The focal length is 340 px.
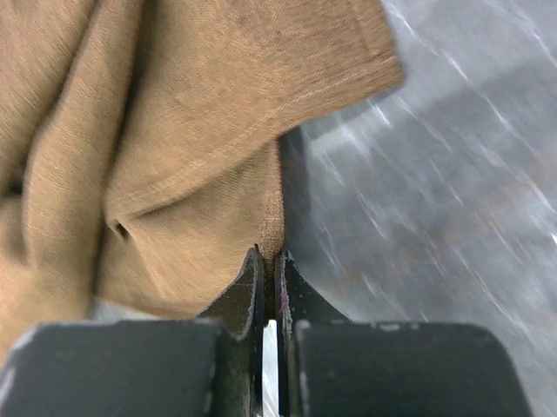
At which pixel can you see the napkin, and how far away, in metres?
[174,130], 0.156 metres

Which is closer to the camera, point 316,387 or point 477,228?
point 316,387

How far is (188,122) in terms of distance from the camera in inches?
6.00

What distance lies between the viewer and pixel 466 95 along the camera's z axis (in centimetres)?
10.7

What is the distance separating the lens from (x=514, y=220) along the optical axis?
0.105 m

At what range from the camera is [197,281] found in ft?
0.547

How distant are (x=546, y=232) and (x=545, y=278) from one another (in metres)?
0.014

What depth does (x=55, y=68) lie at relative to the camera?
0.156 meters

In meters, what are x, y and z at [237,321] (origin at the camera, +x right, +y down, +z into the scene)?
(-0.009, 0.025, 0.075)

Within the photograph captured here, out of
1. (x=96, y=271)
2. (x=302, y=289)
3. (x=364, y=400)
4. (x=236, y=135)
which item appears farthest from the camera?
(x=96, y=271)

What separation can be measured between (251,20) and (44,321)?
0.649ft

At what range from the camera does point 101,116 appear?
158 millimetres

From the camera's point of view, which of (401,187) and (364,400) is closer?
(364,400)

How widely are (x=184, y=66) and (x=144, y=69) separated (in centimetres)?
2.6

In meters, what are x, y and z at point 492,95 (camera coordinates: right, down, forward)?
(0.066, -0.035, 0.103)

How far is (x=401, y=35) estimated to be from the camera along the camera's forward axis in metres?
0.115

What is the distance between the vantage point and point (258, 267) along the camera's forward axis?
0.119m
